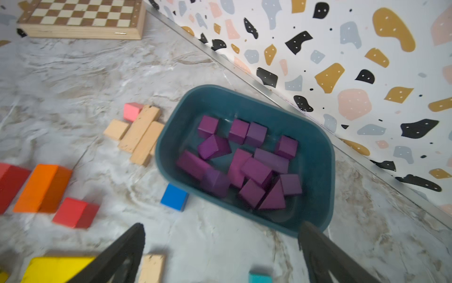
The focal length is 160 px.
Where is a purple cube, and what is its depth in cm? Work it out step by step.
Pixel: (256, 133)
Edges: (247, 132), (264, 138)
Span in pixels = sqrt((264 - 247)^2 + (138 - 132)^2) = 18 px
Real span ≈ 3.1 cm
Distance = focal length * real span / span in pixels = 160 * 3.1 / 18 = 27.6 cm
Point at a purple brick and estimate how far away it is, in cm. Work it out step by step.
Pixel: (276, 162)
Edges: (254, 154), (287, 167)
Span in pixels = sqrt((287 - 254)^2 + (167 - 154)^2) = 35 px
Real span ≈ 6.0 cm
Distance = focal length * real span / span in pixels = 160 * 6.0 / 35 = 27.4 cm
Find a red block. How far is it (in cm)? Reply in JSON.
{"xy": [76, 213], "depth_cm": 20.1}
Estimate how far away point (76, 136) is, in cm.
27.4
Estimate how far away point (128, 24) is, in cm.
36.4
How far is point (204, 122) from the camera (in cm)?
27.3
